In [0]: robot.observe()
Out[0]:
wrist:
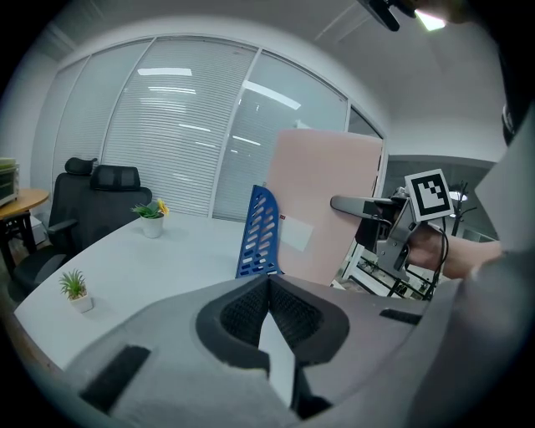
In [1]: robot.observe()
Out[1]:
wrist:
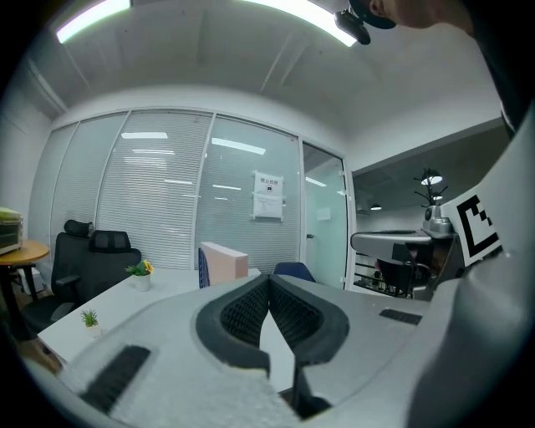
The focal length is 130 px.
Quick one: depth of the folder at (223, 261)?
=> 296 millimeters or so.
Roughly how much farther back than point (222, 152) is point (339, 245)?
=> Around 577 millimeters deeper.
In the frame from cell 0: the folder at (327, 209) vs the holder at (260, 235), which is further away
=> The holder, by depth.
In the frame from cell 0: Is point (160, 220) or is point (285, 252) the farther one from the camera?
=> Point (160, 220), I'd say.
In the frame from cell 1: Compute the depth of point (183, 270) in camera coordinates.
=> It's 906 millimeters away.
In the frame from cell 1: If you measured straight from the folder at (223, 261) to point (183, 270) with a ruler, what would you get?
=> Around 945 millimeters, point to point.
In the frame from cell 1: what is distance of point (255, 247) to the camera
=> It's roughly 1205 millimeters from the lens.
